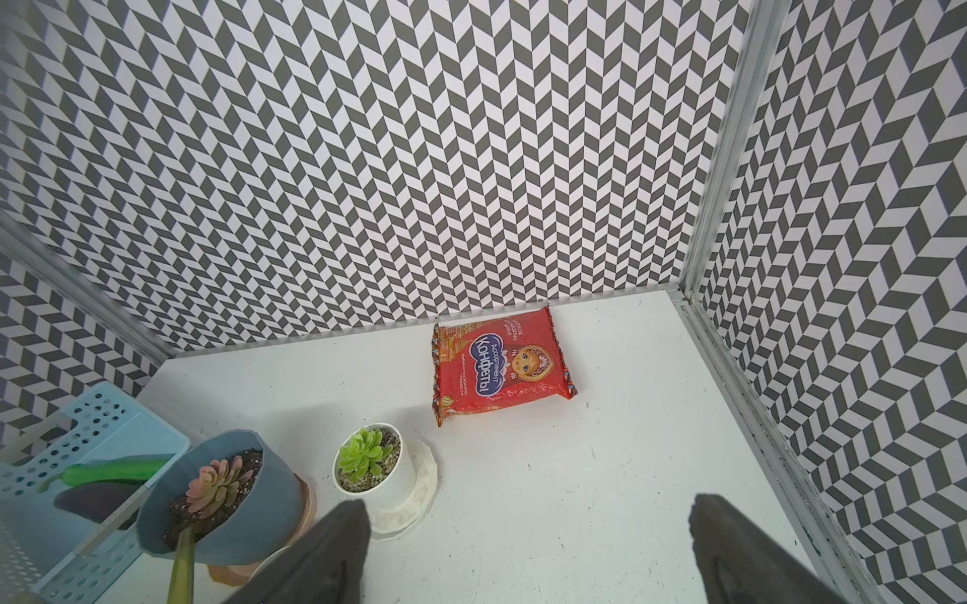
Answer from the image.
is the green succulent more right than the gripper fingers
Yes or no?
No.

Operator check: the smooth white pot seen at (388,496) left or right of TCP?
left

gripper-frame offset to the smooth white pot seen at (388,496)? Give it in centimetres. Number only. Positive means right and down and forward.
(-14.9, 30.5, 22.9)

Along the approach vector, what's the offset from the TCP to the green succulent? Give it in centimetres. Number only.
25.7

